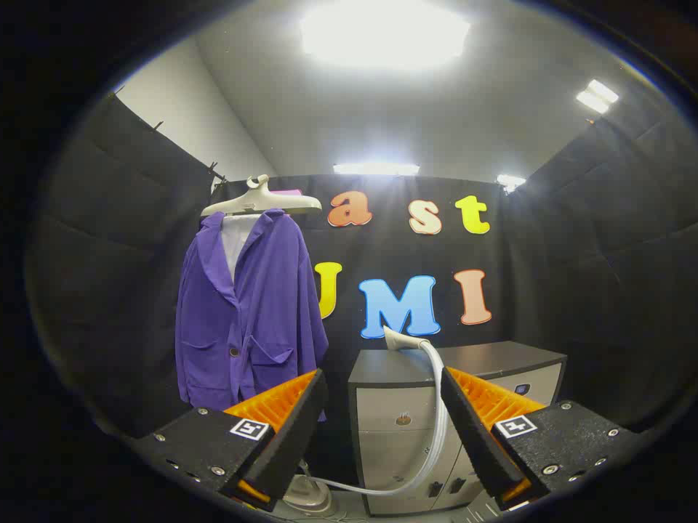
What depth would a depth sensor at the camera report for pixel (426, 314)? Estimated at 98.7 centimeters.
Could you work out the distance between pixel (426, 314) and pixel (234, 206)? It comes to 89.1 centimeters.
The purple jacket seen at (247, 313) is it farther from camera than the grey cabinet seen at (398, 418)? Yes
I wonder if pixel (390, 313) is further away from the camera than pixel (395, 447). Yes
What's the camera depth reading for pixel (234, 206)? Roughly 63.7 centimeters from the viewpoint.
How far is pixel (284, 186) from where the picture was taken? 131.3 centimeters.
